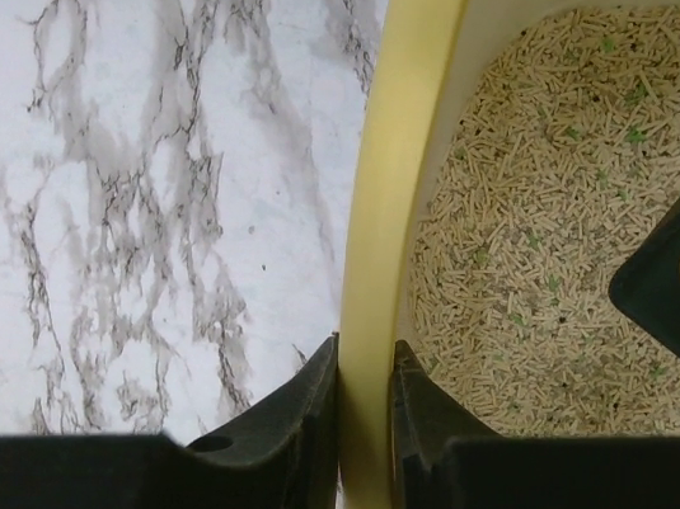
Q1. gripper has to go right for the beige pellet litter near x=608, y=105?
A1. Yes

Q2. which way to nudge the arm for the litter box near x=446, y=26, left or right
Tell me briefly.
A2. That's right.

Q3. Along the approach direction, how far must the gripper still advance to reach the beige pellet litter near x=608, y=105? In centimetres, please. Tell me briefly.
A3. 10.9 centimeters.

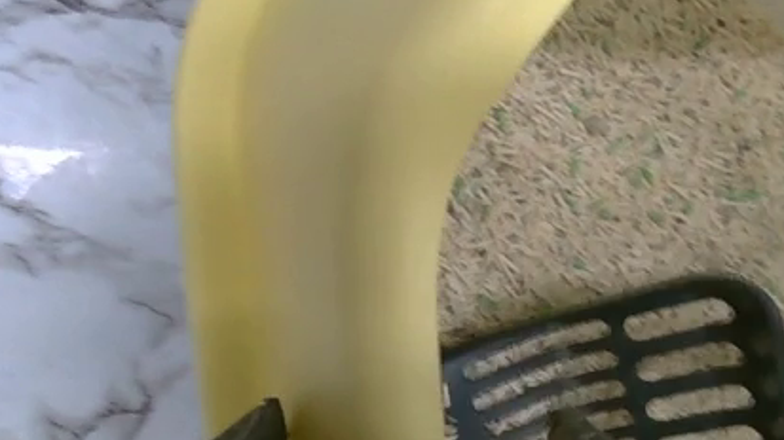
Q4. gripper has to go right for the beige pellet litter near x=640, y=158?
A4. Yes

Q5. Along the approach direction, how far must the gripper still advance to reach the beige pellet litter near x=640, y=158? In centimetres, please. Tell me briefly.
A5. 14.3 centimeters.

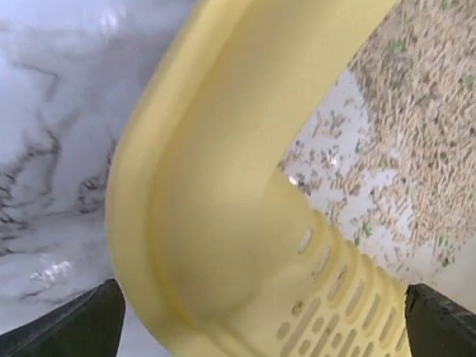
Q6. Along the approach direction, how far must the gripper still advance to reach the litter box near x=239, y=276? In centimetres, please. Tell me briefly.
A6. 0.8 centimeters.

